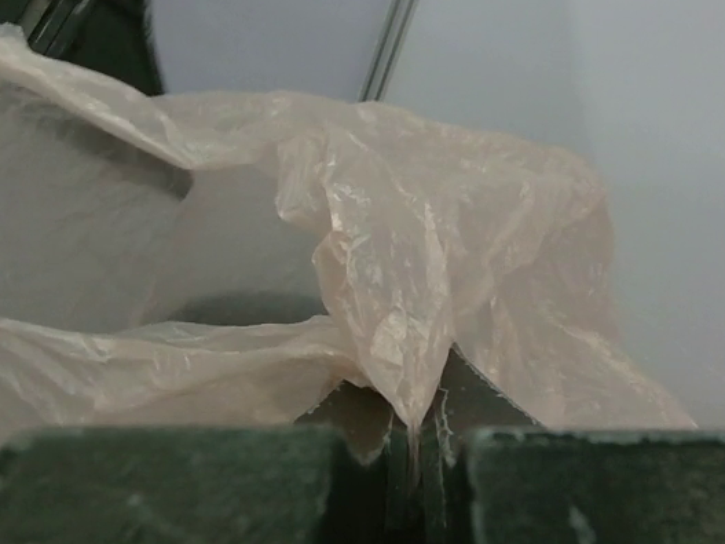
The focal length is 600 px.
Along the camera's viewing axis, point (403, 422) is eight centimetres out.
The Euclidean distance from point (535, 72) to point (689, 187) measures twenty-seven centimetres.
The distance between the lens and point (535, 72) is eighty-two centimetres.
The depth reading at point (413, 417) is eight centimetres.
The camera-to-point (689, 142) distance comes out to sixty-eight centimetres.
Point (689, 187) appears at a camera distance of sixty-eight centimetres.
